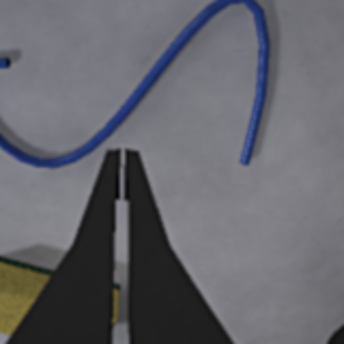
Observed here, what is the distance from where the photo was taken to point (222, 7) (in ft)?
0.602

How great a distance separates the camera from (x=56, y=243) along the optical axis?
27.2 cm

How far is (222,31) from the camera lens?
7.75 inches

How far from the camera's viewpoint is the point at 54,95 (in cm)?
20.9

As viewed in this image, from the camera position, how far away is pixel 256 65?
21.0 centimetres

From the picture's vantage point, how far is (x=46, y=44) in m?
0.192

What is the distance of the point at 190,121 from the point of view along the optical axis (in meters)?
0.225
